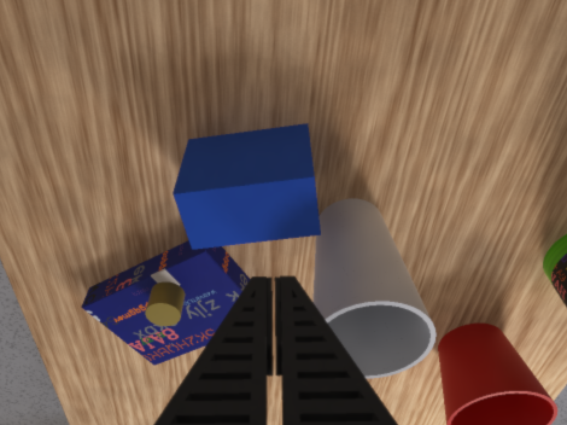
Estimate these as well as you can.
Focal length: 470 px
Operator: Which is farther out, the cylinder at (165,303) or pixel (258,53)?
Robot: The cylinder at (165,303)
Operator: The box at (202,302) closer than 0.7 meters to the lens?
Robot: Yes
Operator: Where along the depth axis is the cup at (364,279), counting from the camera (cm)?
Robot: Approximately 26.7 centimeters
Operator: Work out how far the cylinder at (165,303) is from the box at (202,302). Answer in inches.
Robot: Approximately 1.5 inches
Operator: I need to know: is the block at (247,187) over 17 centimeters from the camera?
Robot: Yes
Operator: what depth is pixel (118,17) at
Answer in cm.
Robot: Approximately 26.5 centimeters
